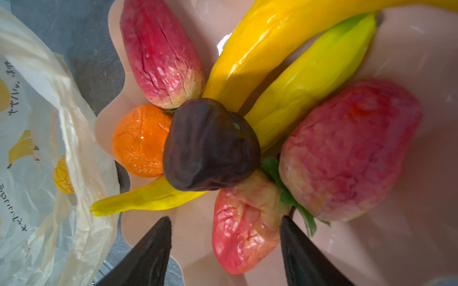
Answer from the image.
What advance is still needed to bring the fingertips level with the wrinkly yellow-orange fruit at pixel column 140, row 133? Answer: The along-axis distance from the fingertips to the wrinkly yellow-orange fruit at pixel column 140, row 133 works out to 5.4 centimetres.
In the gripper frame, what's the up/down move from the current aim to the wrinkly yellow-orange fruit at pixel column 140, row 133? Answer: On the wrist cam picture, the wrinkly yellow-orange fruit at pixel column 140, row 133 is away from where the fingers aim, vertically, by 3.2 centimetres up.
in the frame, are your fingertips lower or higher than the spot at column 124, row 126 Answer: In the frame, the fingertips appear lower than the spot at column 124, row 126.
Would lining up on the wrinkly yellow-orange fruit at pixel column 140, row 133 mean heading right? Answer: no
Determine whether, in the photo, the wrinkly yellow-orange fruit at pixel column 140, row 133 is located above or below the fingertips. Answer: In the photo, the wrinkly yellow-orange fruit at pixel column 140, row 133 is above the fingertips.
